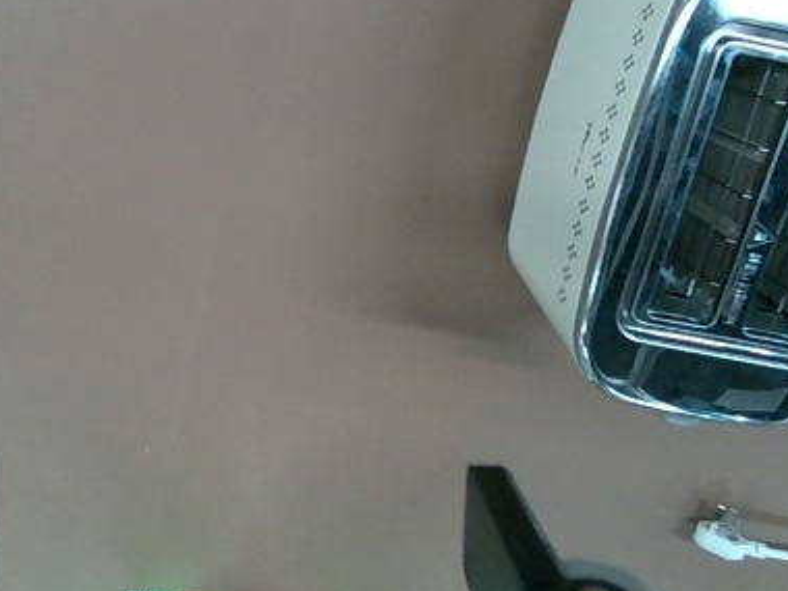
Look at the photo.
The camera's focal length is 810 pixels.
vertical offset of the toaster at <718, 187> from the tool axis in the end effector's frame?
Up: 1.2 inches.
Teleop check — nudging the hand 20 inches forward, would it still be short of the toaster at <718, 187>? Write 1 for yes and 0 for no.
0
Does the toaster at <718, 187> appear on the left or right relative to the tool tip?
Right.
